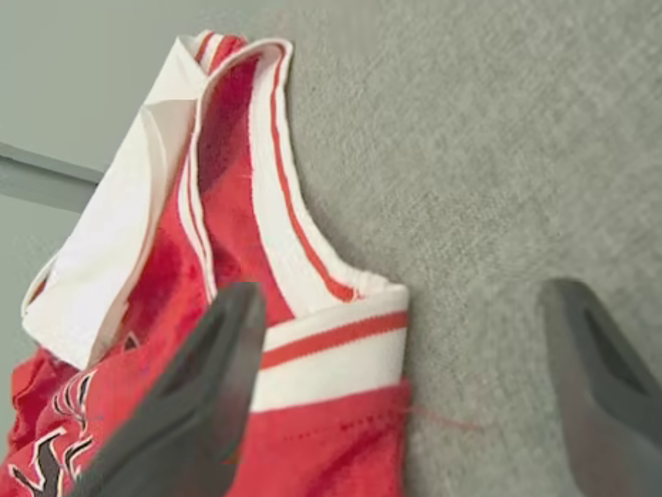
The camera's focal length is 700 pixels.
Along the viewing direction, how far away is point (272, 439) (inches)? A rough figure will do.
5 in

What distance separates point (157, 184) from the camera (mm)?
249 mm

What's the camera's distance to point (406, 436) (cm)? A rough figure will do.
13 cm

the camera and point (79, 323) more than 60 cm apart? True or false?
false

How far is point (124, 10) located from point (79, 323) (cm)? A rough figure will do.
43 cm

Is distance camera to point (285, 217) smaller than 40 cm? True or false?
true

